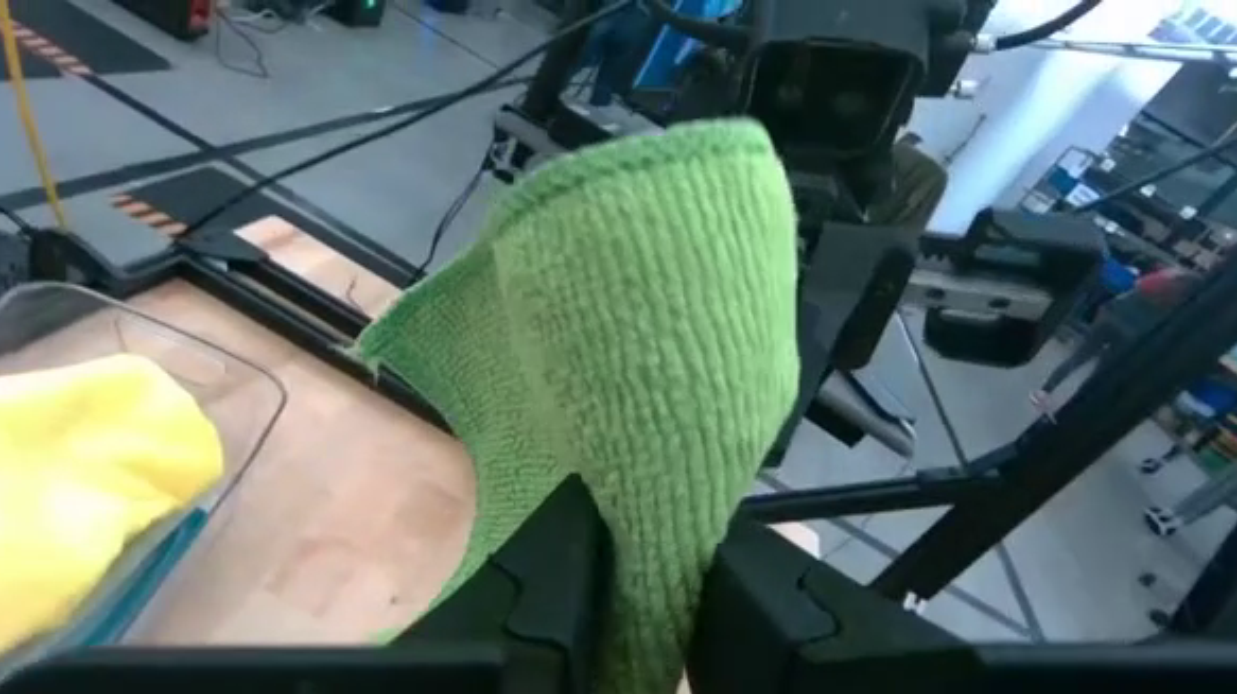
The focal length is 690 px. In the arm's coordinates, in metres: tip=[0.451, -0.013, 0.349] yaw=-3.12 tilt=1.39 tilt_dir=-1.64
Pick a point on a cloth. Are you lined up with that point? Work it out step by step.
Cloth: pixel (629, 298)
Where the gripper would land if lowered vertically: (633, 507)
Gap right in the picture ≈ -0.019 m
Gap up in the picture ≈ -0.003 m
Picture right, in the arm's axes = (cos(yaw), sin(yaw)) = (cos(-3.12), sin(-3.12)) = (-1.000, -0.022)
Picture up, in the arm's axes = (-sin(yaw), cos(yaw)) = (0.022, -1.000)
Move = gap right · picture right + gap up · picture up = -0.019 · (-1.000, -0.022) + (-0.003) · (0.022, -1.000) = (0.019, 0.003) m
Target = tip + move = (0.451, -0.013) + (0.019, 0.003) = (0.470, -0.010) m
Length of the move = √(0.019² + 0.003²) = 0.019 m
Lined up (within 0.02 m)? 0.019 < 0.02, so yes
